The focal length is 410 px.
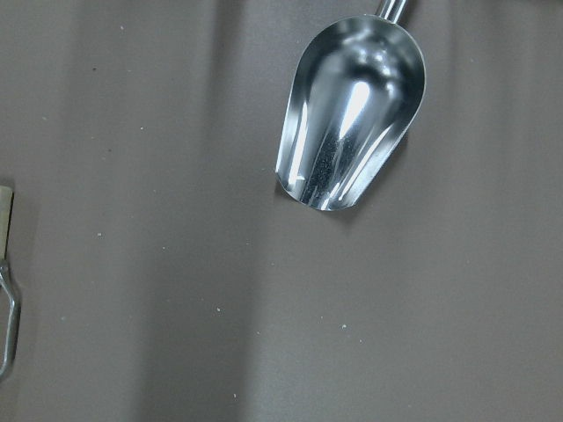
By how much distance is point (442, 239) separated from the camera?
324 millimetres

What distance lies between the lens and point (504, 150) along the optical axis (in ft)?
1.076

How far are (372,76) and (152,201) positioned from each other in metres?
0.200

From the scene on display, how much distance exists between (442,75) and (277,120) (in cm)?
14.1

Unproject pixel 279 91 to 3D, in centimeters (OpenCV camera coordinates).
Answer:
(-0.3, -9.8, 33.9)

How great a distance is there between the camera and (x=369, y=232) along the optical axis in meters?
0.326

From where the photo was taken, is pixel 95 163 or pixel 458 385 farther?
pixel 95 163

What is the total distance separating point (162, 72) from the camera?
343 mm

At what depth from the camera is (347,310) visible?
322 millimetres

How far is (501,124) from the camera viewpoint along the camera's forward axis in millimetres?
330

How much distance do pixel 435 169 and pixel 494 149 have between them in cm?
5.0

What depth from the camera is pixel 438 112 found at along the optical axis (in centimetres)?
33.2

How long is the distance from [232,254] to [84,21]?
239 mm

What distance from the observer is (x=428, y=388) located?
315mm

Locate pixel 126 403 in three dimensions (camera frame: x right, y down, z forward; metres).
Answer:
(-0.124, 0.154, 0.322)

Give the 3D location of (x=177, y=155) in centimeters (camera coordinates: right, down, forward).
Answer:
(-8.7, -4.5, 33.7)

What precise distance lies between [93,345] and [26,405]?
7.2 cm

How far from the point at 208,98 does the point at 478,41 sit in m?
0.229

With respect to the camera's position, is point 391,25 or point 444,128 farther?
point 444,128

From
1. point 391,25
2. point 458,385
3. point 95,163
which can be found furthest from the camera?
point 95,163

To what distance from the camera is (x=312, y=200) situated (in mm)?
320

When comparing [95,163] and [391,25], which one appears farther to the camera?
[95,163]

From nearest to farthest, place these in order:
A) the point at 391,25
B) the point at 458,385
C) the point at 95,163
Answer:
the point at 391,25
the point at 458,385
the point at 95,163
